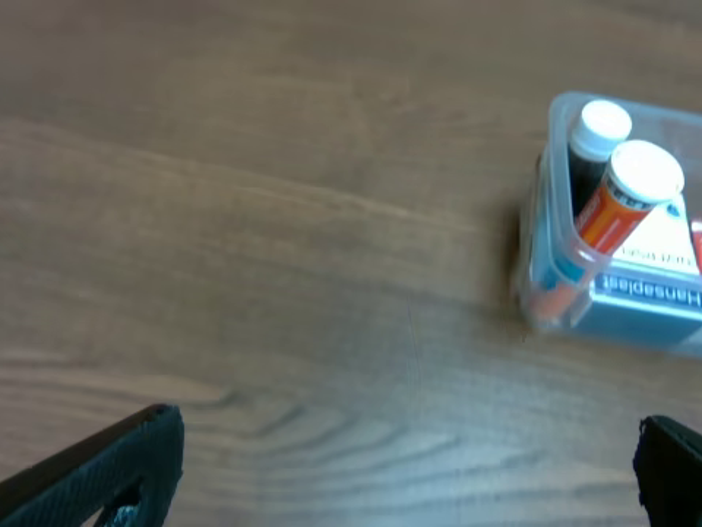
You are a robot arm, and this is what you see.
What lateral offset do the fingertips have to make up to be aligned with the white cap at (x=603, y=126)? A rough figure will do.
Approximately 11 cm right.
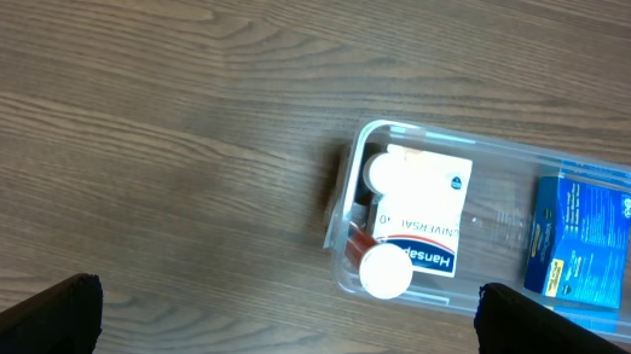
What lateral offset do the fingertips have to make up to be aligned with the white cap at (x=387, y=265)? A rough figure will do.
Approximately 6 cm right.
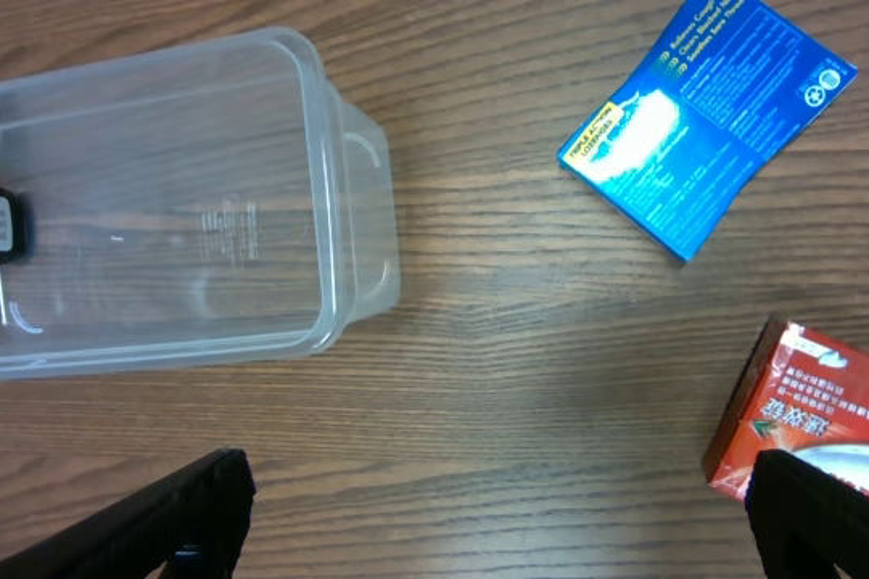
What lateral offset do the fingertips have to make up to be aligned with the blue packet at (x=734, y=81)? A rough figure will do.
Approximately 11 cm right.
